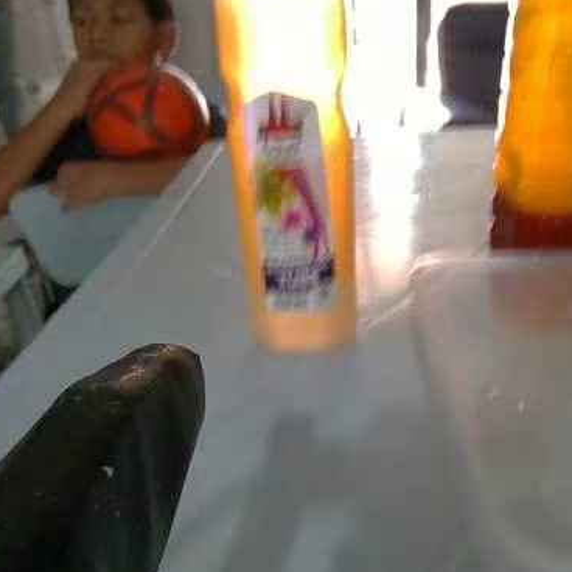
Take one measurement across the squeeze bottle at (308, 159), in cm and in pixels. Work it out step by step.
Real size ≈ 5.1 cm
Edge pixels: (232, 163), (352, 157)
Apparent size = √((352 − 232)² + (163 − 157)²) = 120 px
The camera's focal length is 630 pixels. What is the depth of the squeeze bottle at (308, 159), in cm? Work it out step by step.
Distance = focal length × real size / apparent size = 630 × 5.1 / 120 = 26.8 cm
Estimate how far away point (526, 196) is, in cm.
29.5
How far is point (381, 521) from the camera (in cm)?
20.4
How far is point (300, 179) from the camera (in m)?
0.262
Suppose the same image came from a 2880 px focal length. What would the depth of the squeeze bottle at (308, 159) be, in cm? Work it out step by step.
Distance = focal length × real size / apparent size = 2880 × 5.1 / 120 = 122.4 cm
